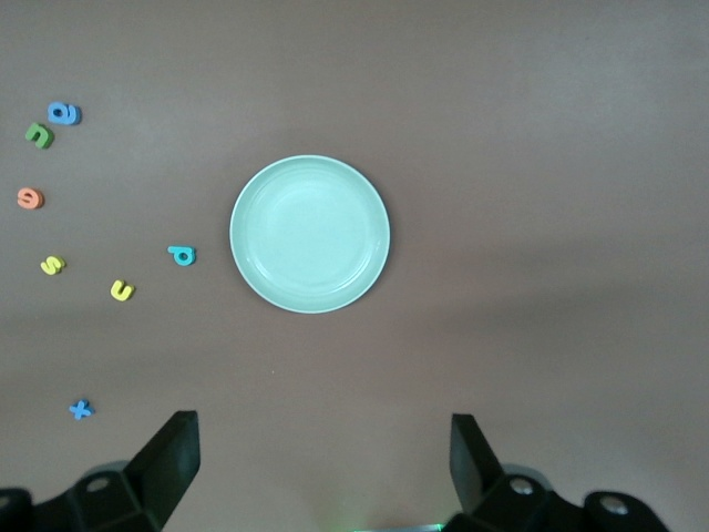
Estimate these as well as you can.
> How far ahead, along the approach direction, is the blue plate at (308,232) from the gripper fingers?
0.402m
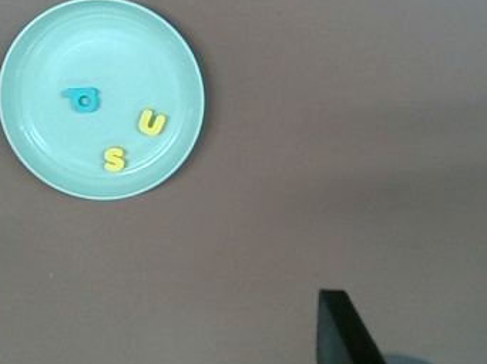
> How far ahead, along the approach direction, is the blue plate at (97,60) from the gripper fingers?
0.393m
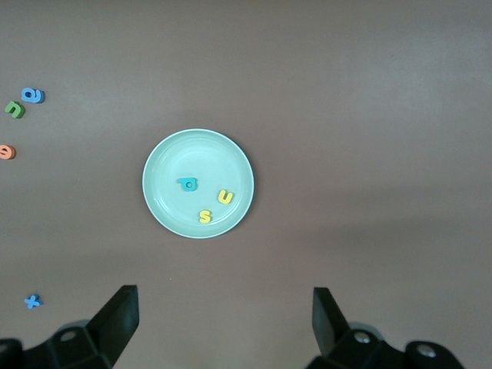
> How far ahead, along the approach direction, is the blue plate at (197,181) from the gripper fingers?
0.395m
